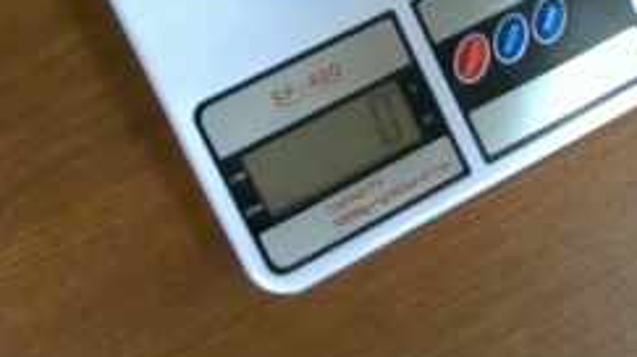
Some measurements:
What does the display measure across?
about 2.0 centimeters

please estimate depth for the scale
about 25.9 centimeters

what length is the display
about 5.2 centimeters

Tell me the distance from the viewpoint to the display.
about 25.6 centimeters

